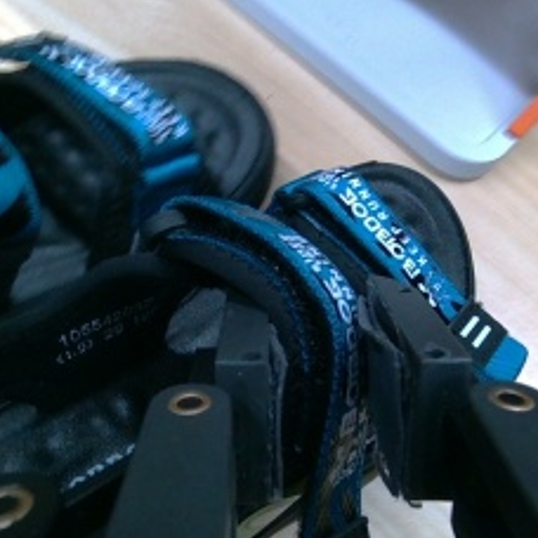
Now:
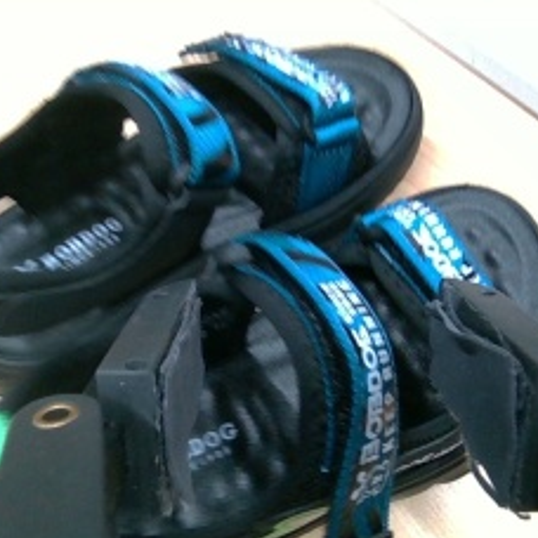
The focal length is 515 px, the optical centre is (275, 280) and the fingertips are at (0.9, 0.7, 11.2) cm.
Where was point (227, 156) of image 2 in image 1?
[21, 208]
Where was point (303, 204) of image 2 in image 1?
[137, 243]
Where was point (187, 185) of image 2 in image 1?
out of view
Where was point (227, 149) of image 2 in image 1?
[21, 199]
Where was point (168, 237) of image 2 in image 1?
out of view
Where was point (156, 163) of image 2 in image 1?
out of view
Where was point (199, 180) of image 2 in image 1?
out of view
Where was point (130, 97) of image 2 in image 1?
out of view
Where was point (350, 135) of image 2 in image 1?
[187, 174]
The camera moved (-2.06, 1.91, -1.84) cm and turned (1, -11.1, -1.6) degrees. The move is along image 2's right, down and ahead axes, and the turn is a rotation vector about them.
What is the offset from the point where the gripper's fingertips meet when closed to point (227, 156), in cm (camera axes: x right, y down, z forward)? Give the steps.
Same point in image 1: (21, 208)
Lens distortion: small
Corrected for the turn = (21, 208) rotated by (-1, 11.1, 1.6) degrees = (138, 217)
Disparity in x = 138 − 227 = -89 px
Pixels from centre = 138 − 275 = -137 px
Depth = (focal length × move right − pixels from centre × move ahead) / disparity = (515 × (-2.06) − (-137) × (-1.84)) / (-89) = (-1060.9 − 252.08) / (-89) = -1312.98 / (-89) = 14.8 cm
Right of the camera = (x − centre x) × depth / focal length = (227 − 275) × 14.8 / 515 = -1.4 cm
Down from the camera = (y − centre y) × depth / focal length = (156 − 280) × 14.8 / 515 = -3.6 cm
Offset = (right, down, depth) − fingertips = (-1.4, -3.6, 14.8) − (0.9, 0.7, 11.2) = (-2.3, -4.3, 3.6) cm
Between the fingers? no
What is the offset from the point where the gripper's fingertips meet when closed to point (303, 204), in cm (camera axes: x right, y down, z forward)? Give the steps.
Same point in image 1: (137, 243)
Lens distortion: small
Corrected for the turn = (137, 243) rotated by (-1, 11.1, 1.6) degrees = (241, 251)
Disparity in x = 241 − 303 = -62 px
Pixels from centre = 241 − 275 = -34 px
Depth = (focal length × move right − pixels from centre × move ahead) / disparity = (515 × (-2.06) − (-34) × (-1.84)) / (-62) = (-1060.9 − 62.56) / (-62) = -1123.46 / (-62) = 18.1 cm
Right of the camera = (x − centre x) × depth / focal length = (303 − 275) × 18.1 / 515 = 1.0 cm
Down from the camera = (y − centre y) × depth / focal length = (204 − 280) × 18.1 / 515 = -2.7 cm
Offset = (right, down, depth) − fingertips = (1.0, -2.7, 18.1) − (0.9, 0.7, 11.2) = (0.1, -3.4, 6.9) cm
Between the fingers? no
